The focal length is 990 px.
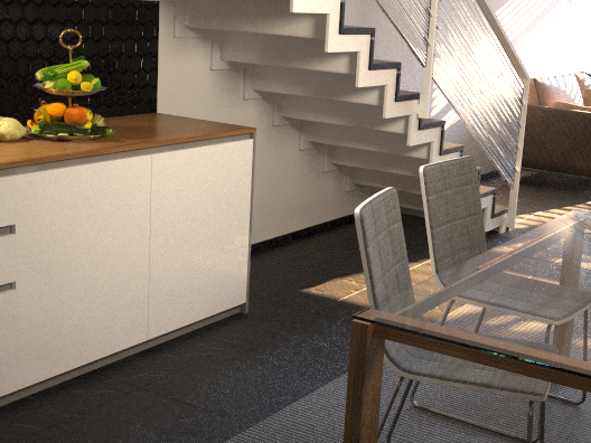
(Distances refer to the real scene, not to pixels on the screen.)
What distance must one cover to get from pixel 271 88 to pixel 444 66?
95cm

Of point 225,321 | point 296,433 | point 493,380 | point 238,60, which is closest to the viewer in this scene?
point 493,380

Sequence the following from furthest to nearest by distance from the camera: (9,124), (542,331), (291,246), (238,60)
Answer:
(291,246) > (238,60) > (9,124) > (542,331)

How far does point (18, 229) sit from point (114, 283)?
560 mm

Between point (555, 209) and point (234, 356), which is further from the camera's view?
point (555, 209)

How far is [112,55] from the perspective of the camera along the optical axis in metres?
4.54

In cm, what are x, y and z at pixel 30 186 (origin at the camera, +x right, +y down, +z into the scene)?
(-91, -12, 349)

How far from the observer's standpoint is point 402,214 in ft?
23.1

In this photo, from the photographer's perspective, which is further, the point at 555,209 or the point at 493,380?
the point at 555,209

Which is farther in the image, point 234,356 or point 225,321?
point 225,321

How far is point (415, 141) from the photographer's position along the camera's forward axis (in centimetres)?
529

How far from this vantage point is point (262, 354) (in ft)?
13.8

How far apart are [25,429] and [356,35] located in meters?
2.29

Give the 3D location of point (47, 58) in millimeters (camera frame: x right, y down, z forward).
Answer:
(-1041, -686, 4226)

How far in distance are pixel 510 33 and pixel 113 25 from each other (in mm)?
4859

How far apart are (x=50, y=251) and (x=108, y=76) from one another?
1193 mm

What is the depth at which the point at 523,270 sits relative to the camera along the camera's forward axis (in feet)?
9.96

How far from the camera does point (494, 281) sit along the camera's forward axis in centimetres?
290

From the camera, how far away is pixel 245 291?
4.69m

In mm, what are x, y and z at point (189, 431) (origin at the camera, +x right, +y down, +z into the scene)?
(-364, 726, 3467)

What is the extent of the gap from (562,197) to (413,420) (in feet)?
15.7

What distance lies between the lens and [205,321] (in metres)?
4.53

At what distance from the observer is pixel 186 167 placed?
417cm
